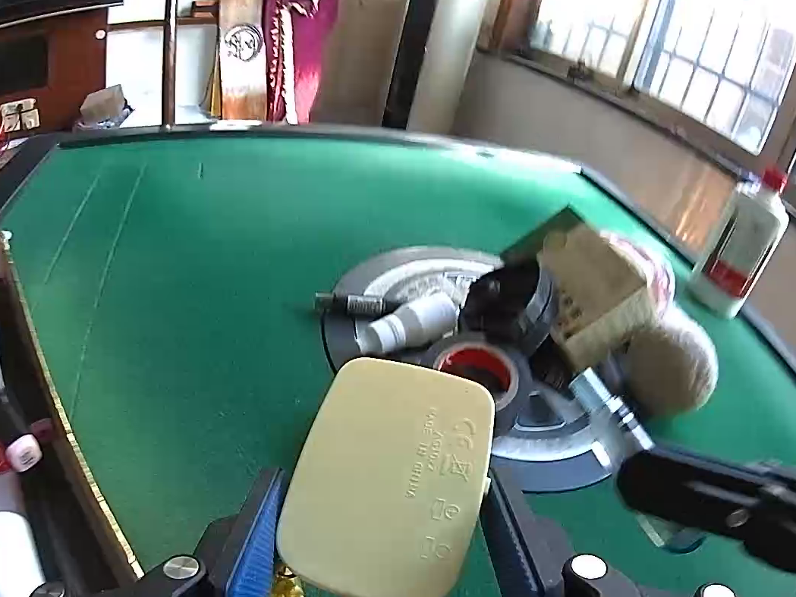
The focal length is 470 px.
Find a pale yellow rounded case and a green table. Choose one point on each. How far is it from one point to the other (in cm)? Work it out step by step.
Pale yellow rounded case: at (387, 482), depth ≈ 10.6 cm
Green table: at (197, 273), depth ≈ 29.7 cm
Difference in the image plane ≈ 15.5 cm
Depth difference = 29.7 − 10.6 = 19.1 cm
Straight-line distance = √(difference in the image plane² + depth difference²) = √(15.5² + 19.1²) = 24.6 cm
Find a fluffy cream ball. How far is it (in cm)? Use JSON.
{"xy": [675, 364], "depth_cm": 25.0}
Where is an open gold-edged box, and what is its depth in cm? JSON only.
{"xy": [0, 425], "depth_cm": 13.8}
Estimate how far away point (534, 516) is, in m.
0.091
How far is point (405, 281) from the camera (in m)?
0.332
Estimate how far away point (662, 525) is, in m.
0.116
